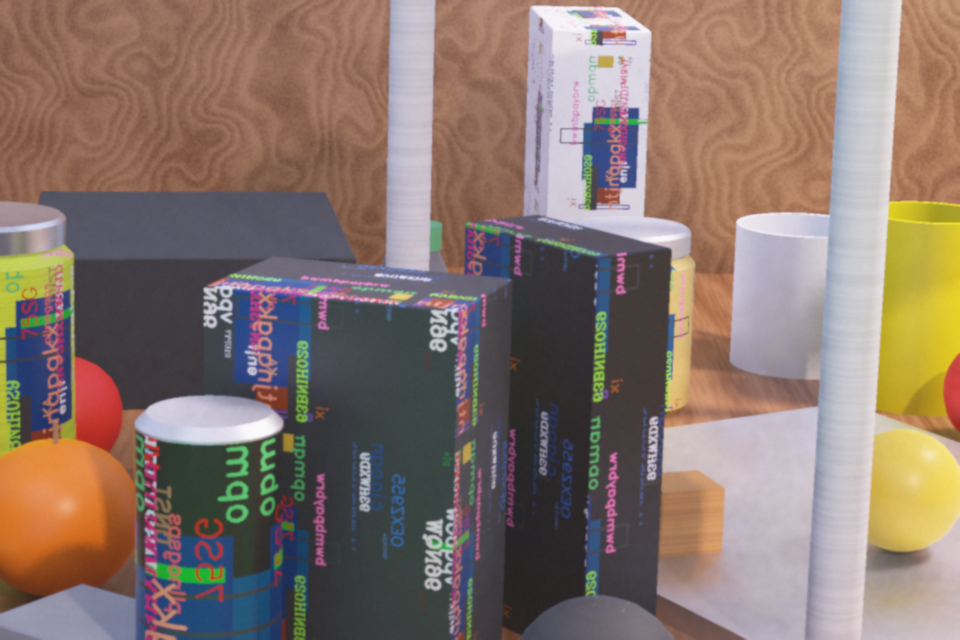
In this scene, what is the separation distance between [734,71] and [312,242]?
18.82 inches

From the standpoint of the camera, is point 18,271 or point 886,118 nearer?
point 886,118

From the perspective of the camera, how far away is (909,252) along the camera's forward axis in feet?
4.570

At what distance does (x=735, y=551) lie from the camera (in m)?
1.113

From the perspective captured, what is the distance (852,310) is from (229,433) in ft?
0.799

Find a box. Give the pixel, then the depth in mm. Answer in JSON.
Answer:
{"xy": [580, 410], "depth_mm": 979}

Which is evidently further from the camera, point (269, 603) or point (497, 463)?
point (497, 463)

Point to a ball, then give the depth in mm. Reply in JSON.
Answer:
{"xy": [911, 491], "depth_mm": 1089}

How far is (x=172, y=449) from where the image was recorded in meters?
0.838

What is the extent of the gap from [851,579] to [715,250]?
88.4cm

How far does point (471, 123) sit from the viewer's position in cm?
178.2

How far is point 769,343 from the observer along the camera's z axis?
1493mm

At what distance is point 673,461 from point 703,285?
0.519m

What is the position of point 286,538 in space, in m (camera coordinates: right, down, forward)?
(-0.073, 0.082, 0.905)

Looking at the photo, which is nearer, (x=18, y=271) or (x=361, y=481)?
(x=361, y=481)

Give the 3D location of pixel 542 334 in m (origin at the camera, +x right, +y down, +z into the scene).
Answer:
(0.026, 0.006, 0.993)

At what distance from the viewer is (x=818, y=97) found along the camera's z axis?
5.837ft

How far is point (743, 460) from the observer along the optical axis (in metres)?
1.265

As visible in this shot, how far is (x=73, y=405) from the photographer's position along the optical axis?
1.168 meters
